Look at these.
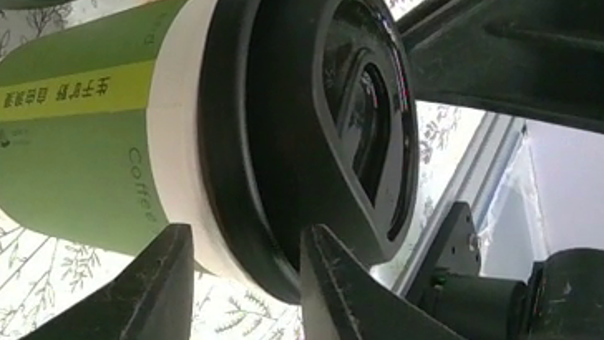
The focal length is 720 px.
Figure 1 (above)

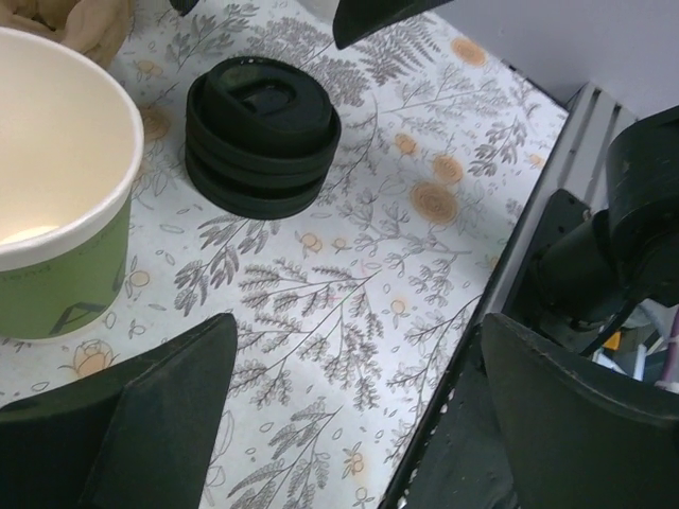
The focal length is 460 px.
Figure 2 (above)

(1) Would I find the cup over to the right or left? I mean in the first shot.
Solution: left
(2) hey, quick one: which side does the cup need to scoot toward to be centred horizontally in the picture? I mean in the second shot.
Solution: right
